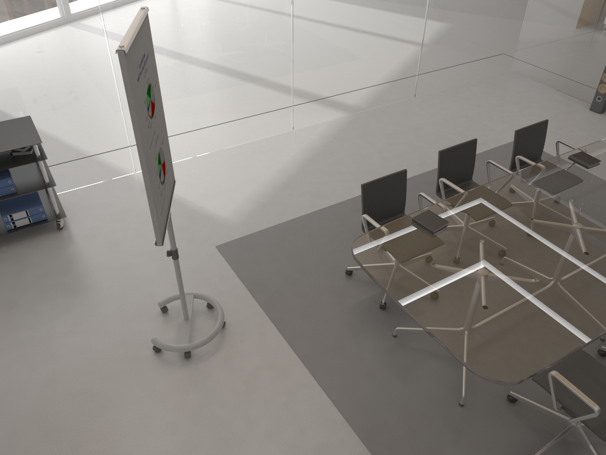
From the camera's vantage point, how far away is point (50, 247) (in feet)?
14.5

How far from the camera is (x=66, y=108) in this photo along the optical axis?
4691mm

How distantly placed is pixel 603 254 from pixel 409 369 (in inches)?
56.0

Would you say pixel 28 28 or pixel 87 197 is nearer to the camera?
pixel 28 28

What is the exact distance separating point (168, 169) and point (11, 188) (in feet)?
6.19

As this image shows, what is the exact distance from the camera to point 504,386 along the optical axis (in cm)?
336

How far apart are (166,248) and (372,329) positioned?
187 cm

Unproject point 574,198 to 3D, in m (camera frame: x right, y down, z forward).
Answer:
(1.96, -0.21, 3.79)

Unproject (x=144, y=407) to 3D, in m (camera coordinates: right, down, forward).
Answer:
(-0.97, 1.10, 3.22)

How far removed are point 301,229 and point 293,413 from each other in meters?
1.83

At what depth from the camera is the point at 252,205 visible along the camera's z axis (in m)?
4.95

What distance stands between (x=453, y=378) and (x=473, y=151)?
1.92 meters

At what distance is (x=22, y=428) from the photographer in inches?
122

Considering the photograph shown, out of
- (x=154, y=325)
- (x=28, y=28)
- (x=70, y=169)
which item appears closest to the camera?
(x=154, y=325)

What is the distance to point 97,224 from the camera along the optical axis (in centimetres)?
469

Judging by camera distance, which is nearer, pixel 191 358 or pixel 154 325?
pixel 191 358

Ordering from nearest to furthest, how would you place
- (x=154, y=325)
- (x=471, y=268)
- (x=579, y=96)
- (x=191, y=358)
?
(x=471, y=268) < (x=191, y=358) < (x=154, y=325) < (x=579, y=96)

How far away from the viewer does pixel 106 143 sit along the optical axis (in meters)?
5.06

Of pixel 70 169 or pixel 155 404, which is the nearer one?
pixel 155 404

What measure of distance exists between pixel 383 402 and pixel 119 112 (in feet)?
11.7

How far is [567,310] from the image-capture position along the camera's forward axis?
2908mm

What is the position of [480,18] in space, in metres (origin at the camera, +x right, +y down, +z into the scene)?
(2.32, -2.72, 6.84)

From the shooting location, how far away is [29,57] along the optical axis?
4.33m
